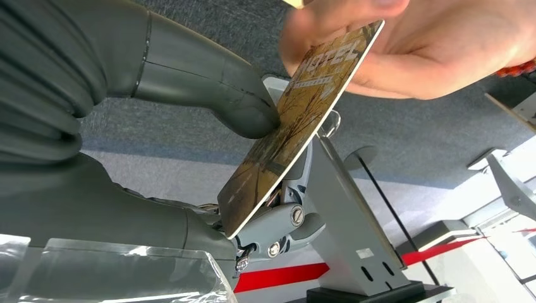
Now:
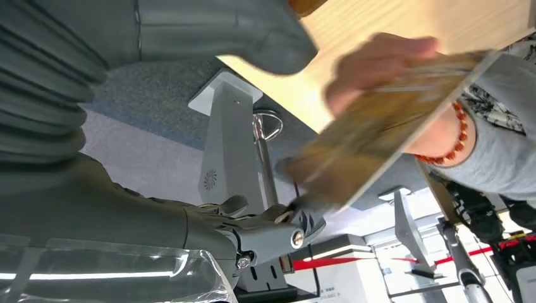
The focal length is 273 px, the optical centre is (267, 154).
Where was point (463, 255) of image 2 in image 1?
out of view
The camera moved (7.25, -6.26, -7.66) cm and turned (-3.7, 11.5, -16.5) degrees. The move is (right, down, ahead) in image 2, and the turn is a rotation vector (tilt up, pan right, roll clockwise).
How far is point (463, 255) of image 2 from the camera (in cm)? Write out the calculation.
Match in image 1: out of view, so can't triangulate
Estimated depth ~ 154.1 cm
